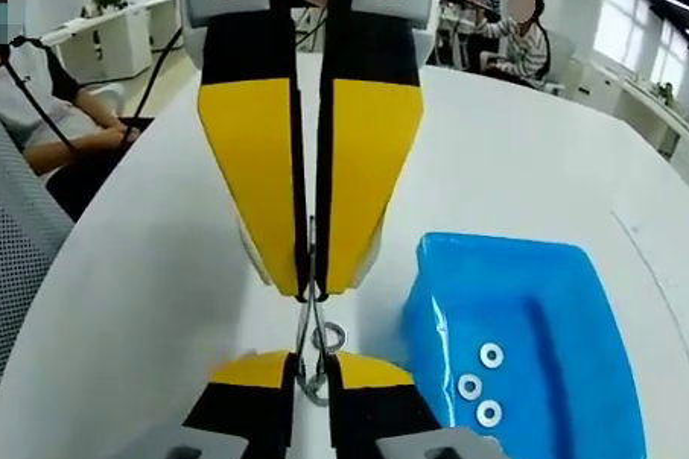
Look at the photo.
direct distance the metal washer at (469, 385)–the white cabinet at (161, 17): 433.8 cm
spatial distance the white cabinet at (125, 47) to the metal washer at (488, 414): 357.2 cm
